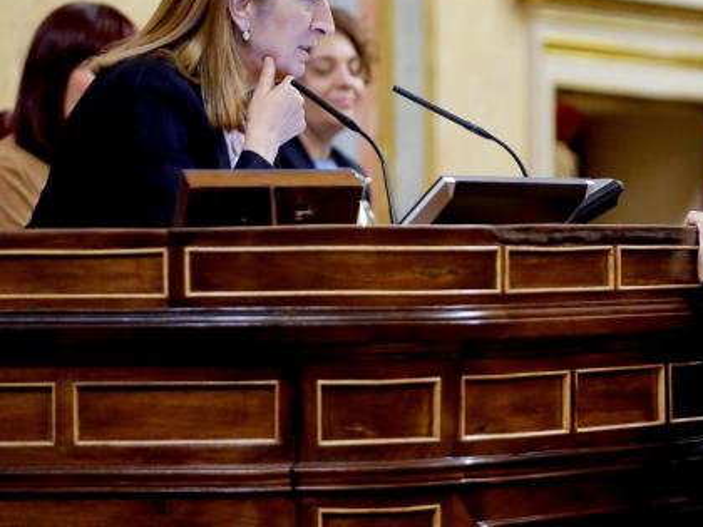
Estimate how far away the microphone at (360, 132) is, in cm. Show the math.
Opposite edges: (295, 80), (396, 223)
True size parallel to the image plane: about 25.1 cm
Size in pixels = sqrt((396 - 295)^2 + (223 - 80)^2) = 175 px
Focal length: about 4240 px
Depth = focal length * true size / size in pixels = 4240 * 25.1 / 175 = 608.1 cm
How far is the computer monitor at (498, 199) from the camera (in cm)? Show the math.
Opposite edges: (418, 201), (619, 199)
True size parallel to the image plane: about 26.2 cm
Size in pixels = sqrt((619 - 418)^2 + (201 - 199)^2) = 201 px
Depth = focal length * true size / size in pixels = 4240 * 26.2 / 201 = 552.7 cm
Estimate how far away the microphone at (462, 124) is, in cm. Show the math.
Opposite edges: (394, 85), (529, 173)
True size parallel to the image plane: about 23.7 cm
Size in pixels = sqrt((529 - 394)^2 + (173 - 85)^2) = 161 px
Depth = focal length * true size / size in pixels = 4240 * 23.7 / 161 = 624.1 cm
